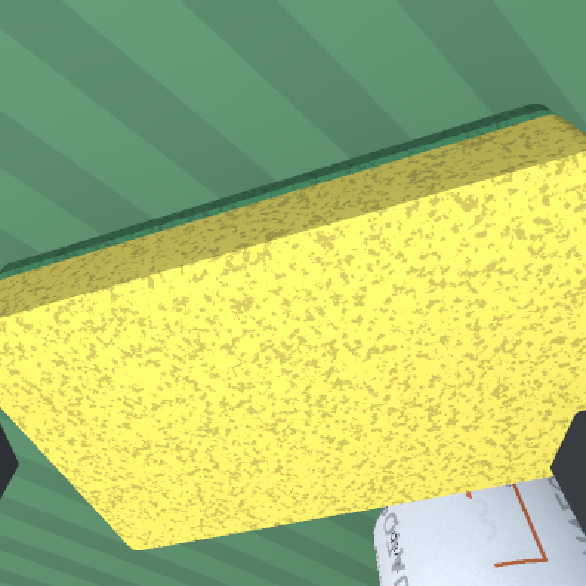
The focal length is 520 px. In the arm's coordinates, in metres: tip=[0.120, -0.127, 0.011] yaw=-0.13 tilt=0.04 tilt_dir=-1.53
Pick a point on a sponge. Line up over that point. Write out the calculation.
Sponge: at (317, 335)
Spot straight below the gripper: (285, 407)
Gap right in the picture ≈ 0.006 m
Gap up in the picture ≈ 0.017 m
Picture right, in the arm's axes = (cos(yaw), sin(yaw)) = (cos(-0.13), sin(-0.13)) = (0.992, -0.130)
Picture up, in the arm's axes = (-sin(yaw), cos(yaw)) = (0.130, 0.992)
Move = gap right · picture right + gap up · picture up = 0.006 · (0.992, -0.130) + 0.017 · (0.130, 0.992) = (0.008, 0.016) m
Target = tip + move = (0.120, -0.127) + (0.008, 0.016) = (0.128, -0.111) m
Distance to move = √(0.008² + 0.016²) = 0.018 m
Lined up already (within 0.02 m)? 0.018 < 0.02, so yes
